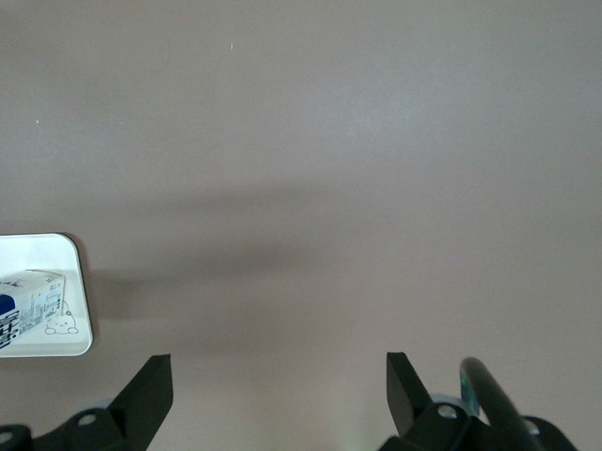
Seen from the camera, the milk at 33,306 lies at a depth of fifty-four centimetres.
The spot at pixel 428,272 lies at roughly fifty-eight centimetres from the camera.
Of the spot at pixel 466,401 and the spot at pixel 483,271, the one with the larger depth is the spot at pixel 483,271.
